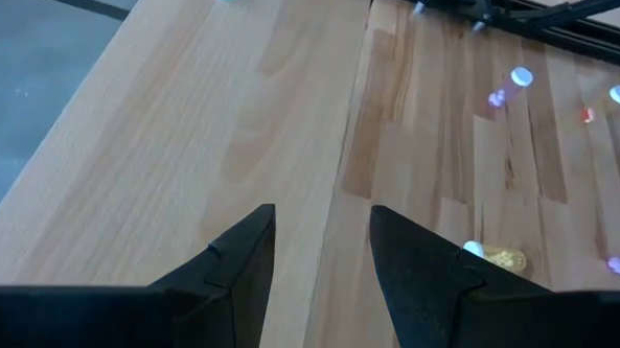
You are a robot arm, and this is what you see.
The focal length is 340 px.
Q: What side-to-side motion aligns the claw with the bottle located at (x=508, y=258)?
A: Right by 23.6 cm
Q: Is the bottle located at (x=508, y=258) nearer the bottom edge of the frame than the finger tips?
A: Yes
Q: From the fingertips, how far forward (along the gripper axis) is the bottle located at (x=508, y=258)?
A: About 23.6 cm
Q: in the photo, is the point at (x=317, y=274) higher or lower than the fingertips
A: Lower
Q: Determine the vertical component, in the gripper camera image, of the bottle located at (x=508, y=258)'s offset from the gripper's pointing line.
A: Down by 18.5 cm
